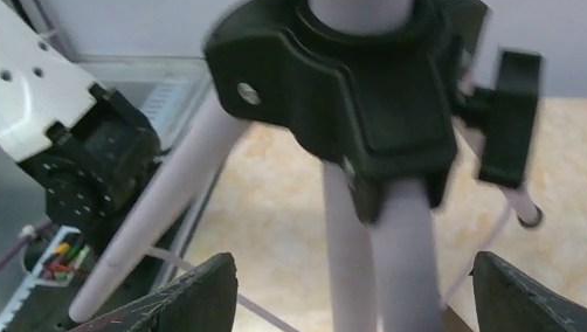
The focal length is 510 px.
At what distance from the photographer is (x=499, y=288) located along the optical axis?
0.115 meters

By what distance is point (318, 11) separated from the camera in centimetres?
10.2

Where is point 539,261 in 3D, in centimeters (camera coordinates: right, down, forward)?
(21.1, 8.1, 40.4)

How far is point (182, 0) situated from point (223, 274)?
0.589 meters

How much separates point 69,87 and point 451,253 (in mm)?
323

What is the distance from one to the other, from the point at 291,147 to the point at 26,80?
268 millimetres

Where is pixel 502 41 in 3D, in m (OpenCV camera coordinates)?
(0.251, -0.150, 0.585)

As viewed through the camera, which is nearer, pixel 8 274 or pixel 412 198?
pixel 412 198

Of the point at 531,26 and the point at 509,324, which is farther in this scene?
the point at 531,26

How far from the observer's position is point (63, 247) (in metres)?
0.502

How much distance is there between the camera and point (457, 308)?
0.389 m

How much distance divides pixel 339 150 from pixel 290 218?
0.386 metres

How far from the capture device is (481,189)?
18.53 inches

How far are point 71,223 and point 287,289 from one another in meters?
0.175

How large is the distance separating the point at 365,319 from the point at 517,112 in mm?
108

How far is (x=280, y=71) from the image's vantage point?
10.8 cm

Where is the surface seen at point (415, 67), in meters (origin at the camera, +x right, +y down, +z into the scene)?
(0.024, -0.019, 0.096)

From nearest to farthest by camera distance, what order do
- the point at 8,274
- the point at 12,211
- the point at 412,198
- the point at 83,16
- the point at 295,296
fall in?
the point at 412,198 → the point at 295,296 → the point at 8,274 → the point at 12,211 → the point at 83,16

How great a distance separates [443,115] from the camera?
90mm

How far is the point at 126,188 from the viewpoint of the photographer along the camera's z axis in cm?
40.3

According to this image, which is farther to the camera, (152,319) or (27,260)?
(27,260)

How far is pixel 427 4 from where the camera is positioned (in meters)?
0.103

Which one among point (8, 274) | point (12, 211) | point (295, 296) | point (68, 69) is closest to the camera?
point (68, 69)
